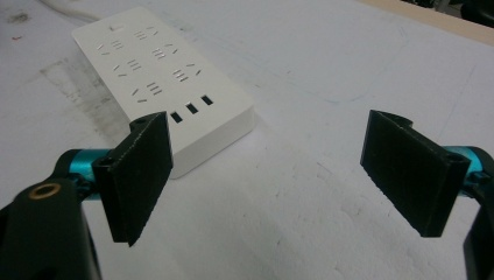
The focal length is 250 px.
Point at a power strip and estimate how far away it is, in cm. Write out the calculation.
Pixel: (160, 78)
Edge pixels: (123, 108), (199, 54)
Size in pixels = √((199 − 123)² + (108 − 54)²) = 93 px
Actual size ≈ 8.5 cm
Distance from the camera = focal length × actual size ÷ size in pixels = 250 × 8.5 ÷ 93 = 22.8 cm
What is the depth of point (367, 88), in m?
0.249
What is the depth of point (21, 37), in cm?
31.8
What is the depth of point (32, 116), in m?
0.237
